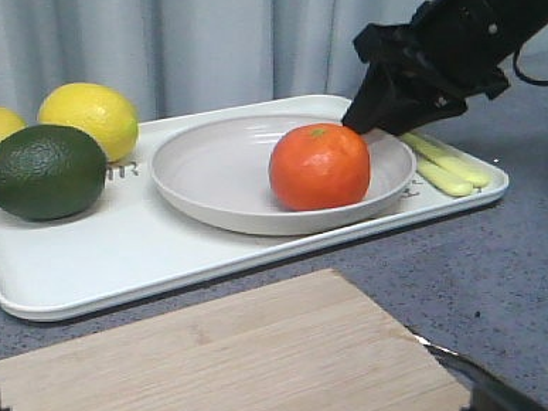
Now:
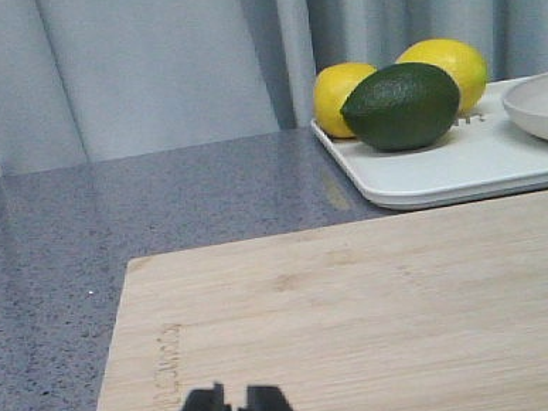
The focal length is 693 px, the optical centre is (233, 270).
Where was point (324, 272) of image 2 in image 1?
out of view
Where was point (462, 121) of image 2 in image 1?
[116, 172]
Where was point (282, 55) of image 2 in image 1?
out of view
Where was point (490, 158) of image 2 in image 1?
[138, 236]
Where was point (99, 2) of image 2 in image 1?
out of view
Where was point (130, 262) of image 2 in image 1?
out of view
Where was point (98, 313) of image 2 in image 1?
out of view
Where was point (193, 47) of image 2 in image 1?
out of view
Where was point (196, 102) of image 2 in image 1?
out of view
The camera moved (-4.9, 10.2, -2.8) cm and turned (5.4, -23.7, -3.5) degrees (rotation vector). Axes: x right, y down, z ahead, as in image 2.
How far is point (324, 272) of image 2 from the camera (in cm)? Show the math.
Same point in image 1: out of view, so can't triangulate
Estimated depth ~ 32.5 cm
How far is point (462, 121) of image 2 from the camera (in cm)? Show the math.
Same point in image 1: (116, 172)
Lens distortion: small
With the camera's turn undone = (116, 172) rotated by (-5.4, 23.7, 3.5) degrees = (411, 240)
Shift in y = 240 - 121 = 119 px
Pixels from centre = 240 - 270 = -30 px
Depth = (focal length * move down - pixels from centre * move ahead) / shift = (693 * 10.2 - (-30) * (-2.8)) / 119 = (7068.6 - 84) / 119 = 6984.6 / 119 = 58.7 cm
